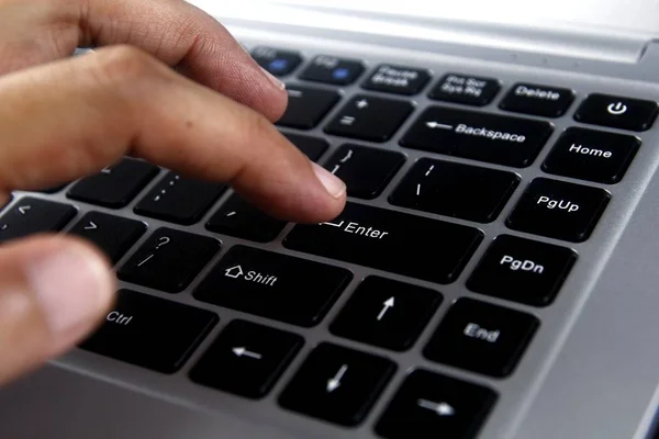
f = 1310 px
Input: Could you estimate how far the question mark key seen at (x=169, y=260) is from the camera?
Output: 25.2cm
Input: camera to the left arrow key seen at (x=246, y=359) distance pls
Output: 22.6cm
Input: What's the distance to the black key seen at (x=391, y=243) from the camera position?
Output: 24.5cm
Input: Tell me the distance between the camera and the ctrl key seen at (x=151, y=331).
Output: 23.6cm
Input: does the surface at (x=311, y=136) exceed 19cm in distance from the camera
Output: yes
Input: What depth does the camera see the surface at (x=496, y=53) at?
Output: 29.5cm
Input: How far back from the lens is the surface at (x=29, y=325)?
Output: 19.2cm
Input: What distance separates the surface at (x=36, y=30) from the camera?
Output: 28.2cm
